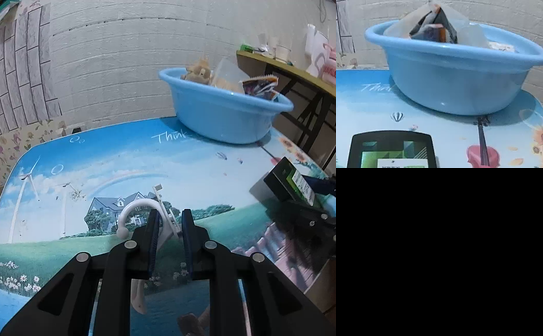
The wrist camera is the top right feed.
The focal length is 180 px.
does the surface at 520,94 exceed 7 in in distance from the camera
Yes.
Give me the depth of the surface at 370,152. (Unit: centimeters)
Roughly 10.1 cm.
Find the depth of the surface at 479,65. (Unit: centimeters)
Roughly 15.4 cm.
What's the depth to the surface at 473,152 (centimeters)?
Roughly 16.5 cm.
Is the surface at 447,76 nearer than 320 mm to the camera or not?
Yes.
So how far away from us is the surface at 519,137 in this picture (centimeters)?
Roughly 19.5 cm.
